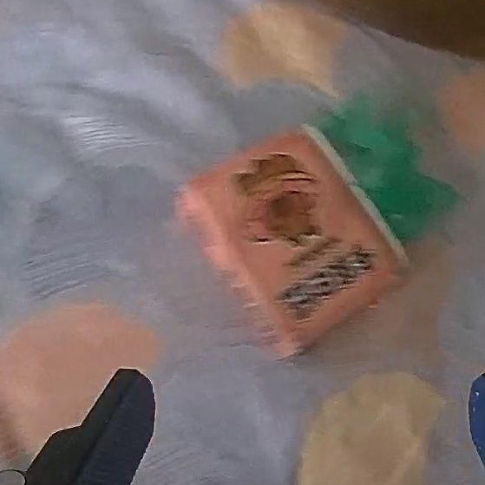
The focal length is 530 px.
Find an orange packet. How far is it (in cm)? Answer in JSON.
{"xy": [280, 216], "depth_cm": 14.8}
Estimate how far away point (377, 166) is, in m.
0.17
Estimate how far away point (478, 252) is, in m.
0.19
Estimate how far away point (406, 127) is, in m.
0.20
